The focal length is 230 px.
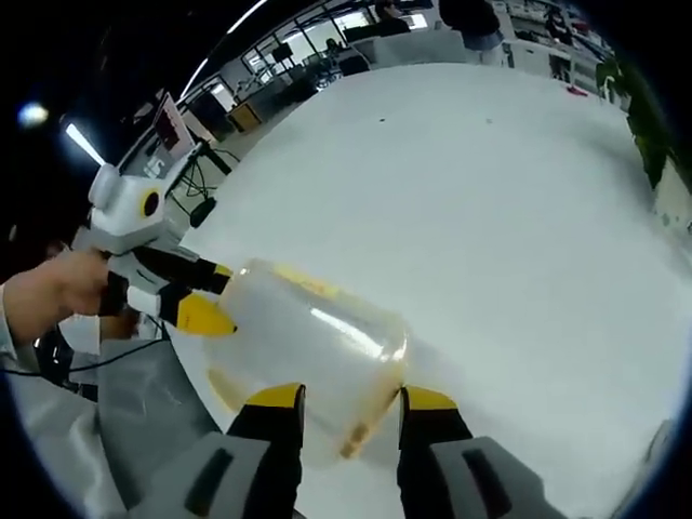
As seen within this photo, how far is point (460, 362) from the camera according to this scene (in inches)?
6.23

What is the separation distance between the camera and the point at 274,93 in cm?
340.4

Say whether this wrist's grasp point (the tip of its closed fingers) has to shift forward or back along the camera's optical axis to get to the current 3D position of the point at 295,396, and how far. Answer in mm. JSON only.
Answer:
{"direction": "back", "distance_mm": 41}

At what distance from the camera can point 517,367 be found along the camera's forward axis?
13.4 cm

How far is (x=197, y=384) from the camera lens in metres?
0.27

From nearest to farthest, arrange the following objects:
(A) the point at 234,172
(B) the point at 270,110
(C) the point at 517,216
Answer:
(C) the point at 517,216, (A) the point at 234,172, (B) the point at 270,110

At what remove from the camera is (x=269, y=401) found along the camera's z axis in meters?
0.08

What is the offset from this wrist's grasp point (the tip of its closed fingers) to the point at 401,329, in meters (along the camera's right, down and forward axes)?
(0.036, -0.008, 0.064)

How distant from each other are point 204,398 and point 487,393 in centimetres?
34.5

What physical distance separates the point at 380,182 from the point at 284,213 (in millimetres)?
158

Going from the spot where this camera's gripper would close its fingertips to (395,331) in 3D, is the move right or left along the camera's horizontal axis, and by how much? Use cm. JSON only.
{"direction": "right", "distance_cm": 3.0}

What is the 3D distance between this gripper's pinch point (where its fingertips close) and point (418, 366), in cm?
6.8

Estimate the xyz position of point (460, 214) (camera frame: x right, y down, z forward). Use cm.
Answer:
(12.2, -6.6, 21.9)

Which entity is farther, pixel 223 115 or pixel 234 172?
pixel 223 115

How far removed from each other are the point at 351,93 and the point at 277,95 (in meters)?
4.54

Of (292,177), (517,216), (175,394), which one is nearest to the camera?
(517,216)

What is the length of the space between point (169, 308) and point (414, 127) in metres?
0.43

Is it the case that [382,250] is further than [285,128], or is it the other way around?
[285,128]

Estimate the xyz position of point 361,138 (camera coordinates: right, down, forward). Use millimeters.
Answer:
(27, -257, 372)

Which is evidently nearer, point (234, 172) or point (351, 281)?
point (351, 281)

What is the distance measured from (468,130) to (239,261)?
1.437 ft

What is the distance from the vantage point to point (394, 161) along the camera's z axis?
0.30 m

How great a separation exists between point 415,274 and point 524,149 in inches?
10.50

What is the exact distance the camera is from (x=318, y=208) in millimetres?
318

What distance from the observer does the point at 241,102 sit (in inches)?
130.72

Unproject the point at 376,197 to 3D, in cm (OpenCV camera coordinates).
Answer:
(3.8, -10.1, 28.0)

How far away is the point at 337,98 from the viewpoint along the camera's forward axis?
57.4cm
